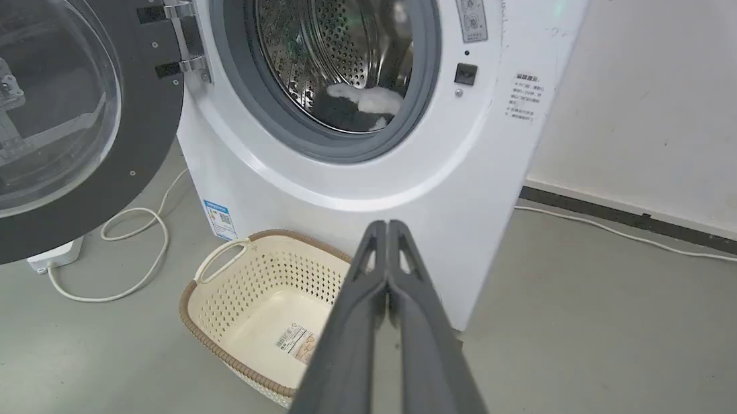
Is the point at (658,237) nearer the camera than the point at (396,147), or is it the reverse?
Answer: The nearer one is the point at (396,147).
i need the depth for the point at (29,23)
[inches]
Answer: Looks like 12.4 in.
Range to the point at (74,217), in inches?
Answer: The camera is 18.3 in from the point at (74,217).
Which is nearer in depth, the point at (78,217) or the point at (559,272)?
Answer: The point at (78,217), I think.
Need depth of the point at (565,294) from the camera. [inches]
Answer: Approximately 28.2 in.
What's the as-the-crow-flies distance from the point at (658,237) to the point at (559,272), in inches?
Answer: It's about 14.2 in.
